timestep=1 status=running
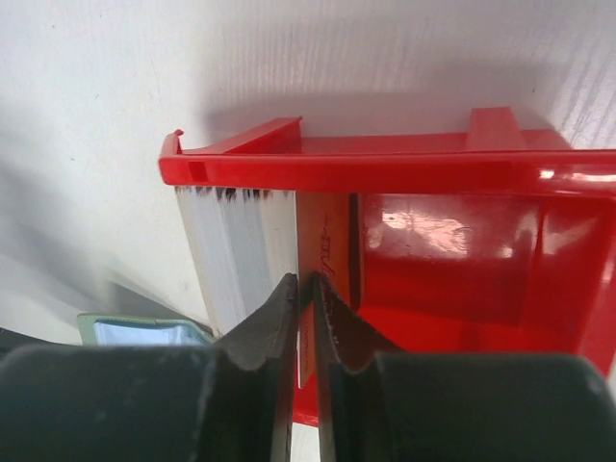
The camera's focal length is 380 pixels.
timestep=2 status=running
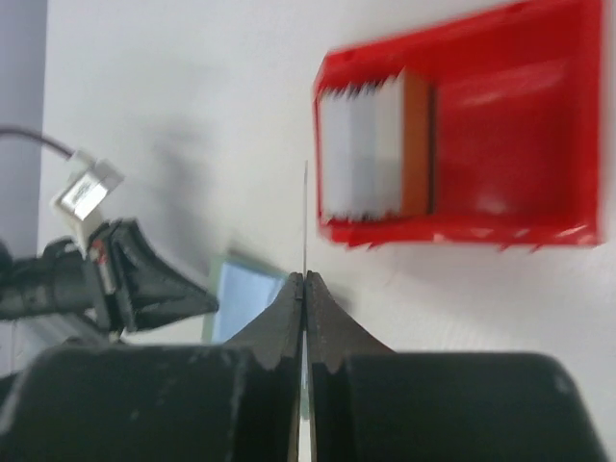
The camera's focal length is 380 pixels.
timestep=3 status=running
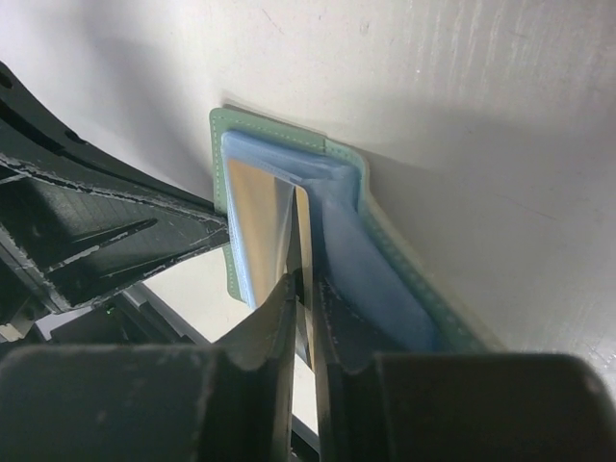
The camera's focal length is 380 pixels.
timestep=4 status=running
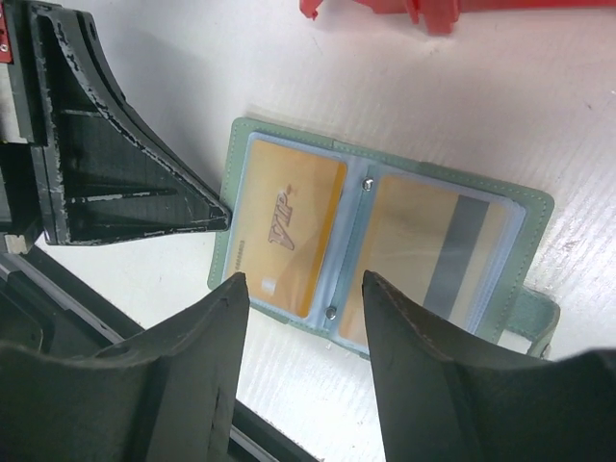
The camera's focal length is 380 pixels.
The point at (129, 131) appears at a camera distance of 18 cm.
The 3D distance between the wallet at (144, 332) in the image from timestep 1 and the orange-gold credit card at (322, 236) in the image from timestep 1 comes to 24 cm.
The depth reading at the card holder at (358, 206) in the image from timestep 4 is 19 cm.
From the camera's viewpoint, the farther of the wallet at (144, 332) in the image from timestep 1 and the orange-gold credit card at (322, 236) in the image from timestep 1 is the wallet.
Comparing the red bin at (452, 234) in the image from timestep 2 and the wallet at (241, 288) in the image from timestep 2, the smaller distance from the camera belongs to the red bin.
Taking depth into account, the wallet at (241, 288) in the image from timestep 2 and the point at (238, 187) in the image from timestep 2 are 11 cm apart.
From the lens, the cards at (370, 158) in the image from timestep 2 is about 25 cm away.
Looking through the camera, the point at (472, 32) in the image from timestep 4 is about 16 cm away.
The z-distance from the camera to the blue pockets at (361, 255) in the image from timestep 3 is 12 cm.
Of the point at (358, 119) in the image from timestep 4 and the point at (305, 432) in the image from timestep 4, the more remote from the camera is the point at (305, 432) in the image from timestep 4.
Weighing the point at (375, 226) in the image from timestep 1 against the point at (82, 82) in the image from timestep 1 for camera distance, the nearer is the point at (375, 226) in the image from timestep 1.
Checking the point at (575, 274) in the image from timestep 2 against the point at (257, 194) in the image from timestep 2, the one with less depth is the point at (575, 274) in the image from timestep 2.
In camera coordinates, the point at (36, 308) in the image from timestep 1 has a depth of 38 cm.
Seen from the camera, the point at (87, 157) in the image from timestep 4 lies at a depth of 18 cm.
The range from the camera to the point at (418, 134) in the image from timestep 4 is 18 cm.
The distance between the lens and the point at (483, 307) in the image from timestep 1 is 20 cm.
